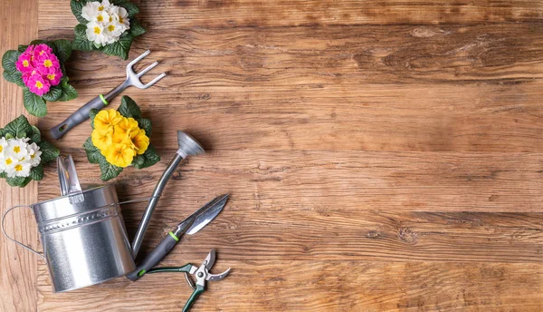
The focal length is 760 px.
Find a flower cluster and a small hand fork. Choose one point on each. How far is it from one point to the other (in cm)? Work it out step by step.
Flower cluster: pixel (119, 138), depth: about 152.4 cm
Small hand fork: pixel (106, 98), depth: about 162.5 cm
Gap across the image: about 9.9 cm
Depth gap = 162.5 - 152.4 = 10.1 cm
Total distance = sqrt(gap across the image^2 + depth gap^2) = sqrt(9.9^2 + 10.1^2) = 14.1 cm
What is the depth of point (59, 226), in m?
1.515
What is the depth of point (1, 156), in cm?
153.9
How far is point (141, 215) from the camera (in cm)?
163.9
